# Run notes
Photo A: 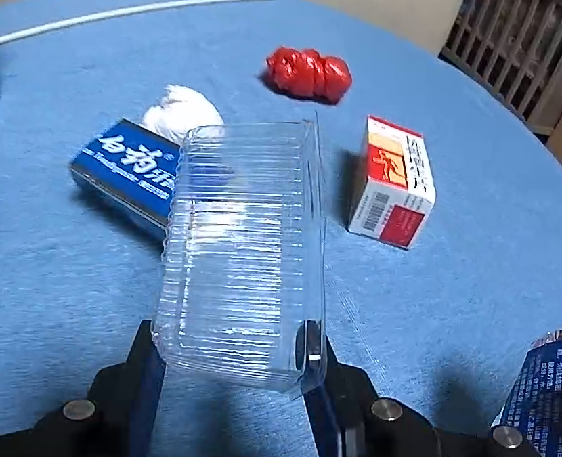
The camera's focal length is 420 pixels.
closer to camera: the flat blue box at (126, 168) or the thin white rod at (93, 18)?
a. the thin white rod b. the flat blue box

b. the flat blue box

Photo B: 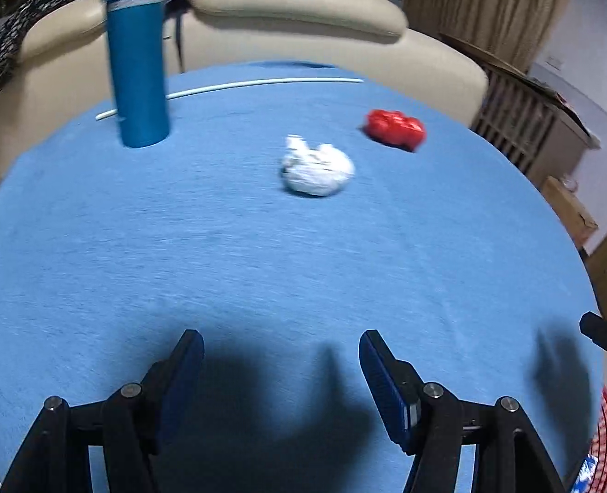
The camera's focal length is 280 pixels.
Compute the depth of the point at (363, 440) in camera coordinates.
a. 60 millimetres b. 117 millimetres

b. 117 millimetres

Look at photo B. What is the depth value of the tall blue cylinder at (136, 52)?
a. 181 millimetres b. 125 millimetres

a. 181 millimetres

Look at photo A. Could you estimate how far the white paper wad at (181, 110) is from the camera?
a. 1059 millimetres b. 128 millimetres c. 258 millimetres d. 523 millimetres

c. 258 millimetres

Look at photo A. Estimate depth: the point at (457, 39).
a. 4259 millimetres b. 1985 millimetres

b. 1985 millimetres

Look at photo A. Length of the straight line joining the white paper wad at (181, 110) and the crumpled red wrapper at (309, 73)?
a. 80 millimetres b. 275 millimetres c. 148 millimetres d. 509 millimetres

c. 148 millimetres

